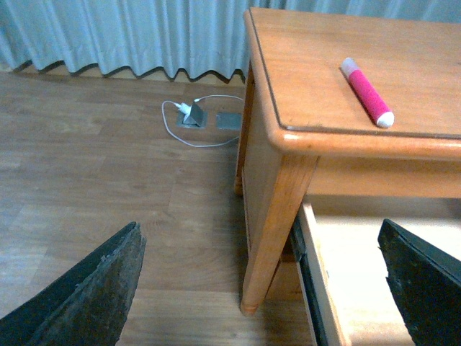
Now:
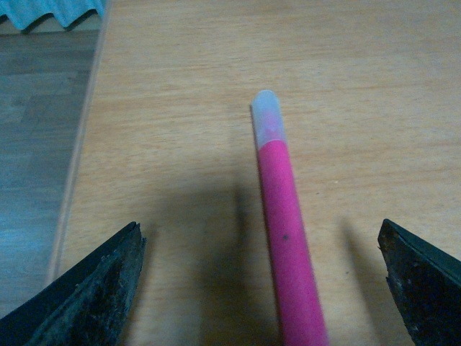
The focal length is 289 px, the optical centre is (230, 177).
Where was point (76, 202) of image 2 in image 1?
[271, 84]
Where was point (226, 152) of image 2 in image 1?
[331, 79]
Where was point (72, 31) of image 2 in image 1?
[142, 78]
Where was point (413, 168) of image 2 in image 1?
[419, 92]
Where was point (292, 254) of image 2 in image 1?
[372, 96]
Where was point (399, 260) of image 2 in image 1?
on the gripper
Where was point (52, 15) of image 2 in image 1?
[129, 66]
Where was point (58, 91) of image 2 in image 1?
[129, 117]
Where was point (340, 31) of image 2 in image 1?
[376, 51]
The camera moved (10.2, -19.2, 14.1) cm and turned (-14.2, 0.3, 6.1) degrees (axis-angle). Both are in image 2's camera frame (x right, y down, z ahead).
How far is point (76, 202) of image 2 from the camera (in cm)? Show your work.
In image 1: (271, 84)
Lens distortion: small
Corrected for the turn = (271, 84) rotated by (14.2, -0.3, -6.1) degrees = (259, -8)
Parallax in y = -8 - 202 = -210 px
Pixels from centre = -8 - 177 = -185 px
Depth = (focal length * move down - pixels from centre * move ahead) / parallax = (289 * (-19.2) - (-185) * 14.1) / (-210) = (-5548.8 - (-2608.5)) / (-210) = -2940.3 / (-210) = 14.0 cm
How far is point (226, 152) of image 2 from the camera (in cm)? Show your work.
In image 1: (331, 79)
Lens distortion: small
Corrected for the turn = (331, 79) rotated by (14.2, -0.3, -6.1) degrees = (326, -22)
Parallax in y = -22 - 152 = -174 px
Pixels from centre = -22 - 177 = -199 px
Depth = (focal length * move down - pixels from centre * move ahead) / parallax = (289 * (-19.2) - (-199) * 14.1) / (-174) = (-5548.8 - (-2805.9)) / (-174) = -2742.9 / (-174) = 15.8 cm
